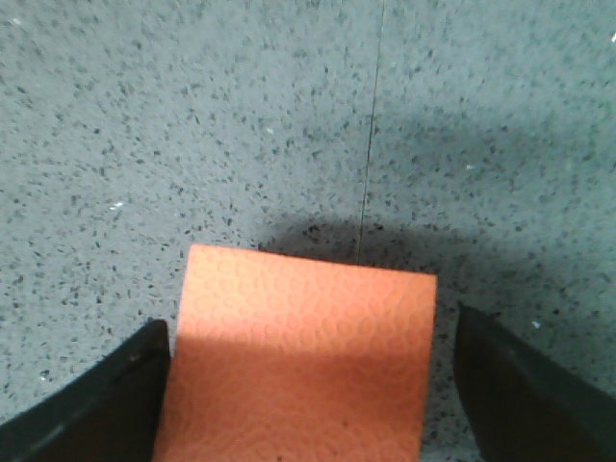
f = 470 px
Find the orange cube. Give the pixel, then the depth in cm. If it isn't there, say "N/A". (300, 358), 10.9 cm
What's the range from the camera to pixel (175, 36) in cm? 19.8 cm
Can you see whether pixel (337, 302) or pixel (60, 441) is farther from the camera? Pixel (337, 302)
